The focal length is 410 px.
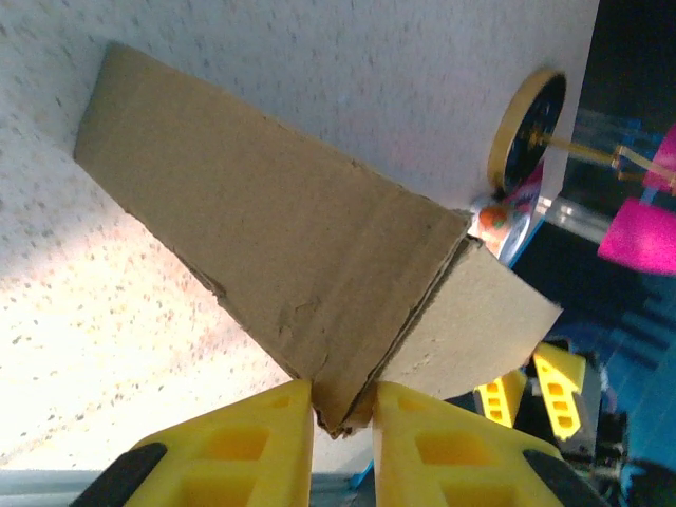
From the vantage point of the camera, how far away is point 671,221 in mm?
503

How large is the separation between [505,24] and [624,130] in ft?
1.379

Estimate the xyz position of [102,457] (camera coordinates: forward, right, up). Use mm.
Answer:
(259, -150, -130)

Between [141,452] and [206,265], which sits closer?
[141,452]

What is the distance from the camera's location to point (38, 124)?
154 millimetres

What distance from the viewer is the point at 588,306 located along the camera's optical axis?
81.0cm

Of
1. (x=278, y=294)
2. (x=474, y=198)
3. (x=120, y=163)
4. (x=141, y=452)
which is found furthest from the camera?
(x=474, y=198)

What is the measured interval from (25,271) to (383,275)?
0.168 meters

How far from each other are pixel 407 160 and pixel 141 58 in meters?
0.251

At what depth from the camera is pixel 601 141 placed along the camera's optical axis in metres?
0.705

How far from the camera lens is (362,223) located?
0.091m

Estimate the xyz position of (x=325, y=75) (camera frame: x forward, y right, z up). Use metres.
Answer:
(0.248, -0.007, 0.107)

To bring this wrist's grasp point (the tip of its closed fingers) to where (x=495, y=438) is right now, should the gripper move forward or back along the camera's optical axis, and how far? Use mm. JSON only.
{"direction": "back", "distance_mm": 28}

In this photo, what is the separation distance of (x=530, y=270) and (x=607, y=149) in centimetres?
28.7

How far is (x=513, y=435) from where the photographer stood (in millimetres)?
66

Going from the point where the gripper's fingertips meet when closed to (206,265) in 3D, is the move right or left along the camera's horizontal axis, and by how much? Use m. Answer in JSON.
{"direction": "left", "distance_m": 0.039}

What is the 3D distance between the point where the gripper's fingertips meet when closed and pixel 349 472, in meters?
0.691

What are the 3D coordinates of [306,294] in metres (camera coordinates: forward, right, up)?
(0.098, -0.007, -0.010)

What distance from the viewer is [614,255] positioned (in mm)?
535

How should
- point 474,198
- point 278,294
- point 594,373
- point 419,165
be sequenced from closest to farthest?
point 278,294 < point 594,373 < point 419,165 < point 474,198

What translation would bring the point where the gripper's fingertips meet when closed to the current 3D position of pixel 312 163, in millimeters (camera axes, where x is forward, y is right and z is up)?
(7, -8, 56)

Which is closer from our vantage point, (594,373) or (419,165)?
(594,373)

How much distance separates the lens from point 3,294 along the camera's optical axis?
17.3cm

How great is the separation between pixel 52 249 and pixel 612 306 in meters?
0.907

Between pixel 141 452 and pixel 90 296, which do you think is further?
pixel 90 296

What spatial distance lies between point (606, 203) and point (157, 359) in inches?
35.00

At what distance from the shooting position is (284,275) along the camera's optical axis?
0.335 feet
